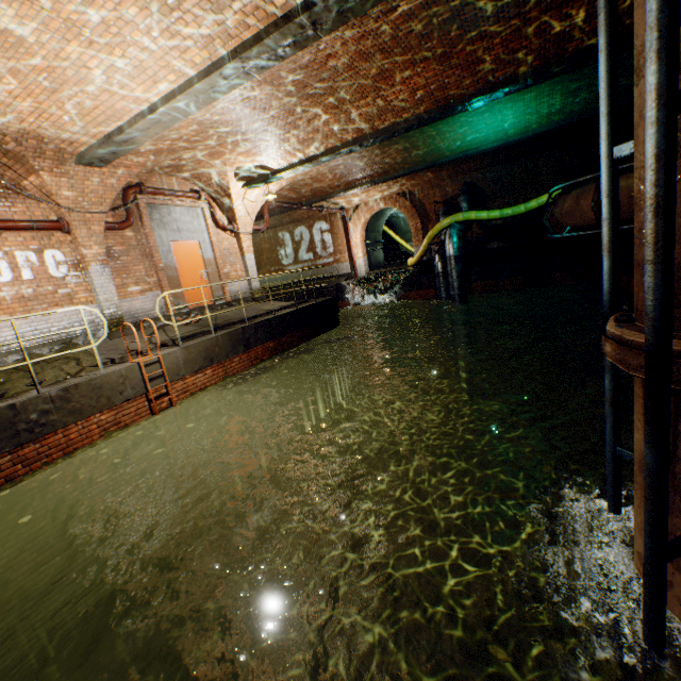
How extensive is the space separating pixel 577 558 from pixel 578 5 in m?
8.32

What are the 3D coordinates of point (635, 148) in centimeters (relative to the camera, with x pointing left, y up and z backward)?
(-153, 100, -177)

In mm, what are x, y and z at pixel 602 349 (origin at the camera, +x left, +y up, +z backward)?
(-1598, -55, -2074)

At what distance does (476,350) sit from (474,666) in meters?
13.2

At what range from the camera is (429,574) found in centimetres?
703

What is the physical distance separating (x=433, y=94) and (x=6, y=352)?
10737 millimetres

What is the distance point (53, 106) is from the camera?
5781mm

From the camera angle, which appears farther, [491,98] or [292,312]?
[292,312]

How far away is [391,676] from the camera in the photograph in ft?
18.1

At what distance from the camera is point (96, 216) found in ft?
27.2

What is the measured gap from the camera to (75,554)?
19.8ft

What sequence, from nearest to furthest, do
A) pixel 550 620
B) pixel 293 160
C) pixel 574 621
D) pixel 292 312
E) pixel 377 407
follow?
pixel 574 621
pixel 550 620
pixel 293 160
pixel 292 312
pixel 377 407

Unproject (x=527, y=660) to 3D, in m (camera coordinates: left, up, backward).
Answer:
(-2.88, -4.93, -5.25)

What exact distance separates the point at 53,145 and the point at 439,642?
460 inches

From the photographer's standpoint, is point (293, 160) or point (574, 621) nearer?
point (574, 621)

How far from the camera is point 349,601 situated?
6.69 metres

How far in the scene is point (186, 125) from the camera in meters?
7.11

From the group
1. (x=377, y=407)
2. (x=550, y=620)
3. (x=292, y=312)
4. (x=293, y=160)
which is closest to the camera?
(x=550, y=620)

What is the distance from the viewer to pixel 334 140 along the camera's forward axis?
30.6ft

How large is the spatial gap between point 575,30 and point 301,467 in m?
12.0

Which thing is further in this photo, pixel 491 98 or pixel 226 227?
pixel 226 227

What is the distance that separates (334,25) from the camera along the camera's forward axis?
15.0ft

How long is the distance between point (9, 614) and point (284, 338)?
8114 mm
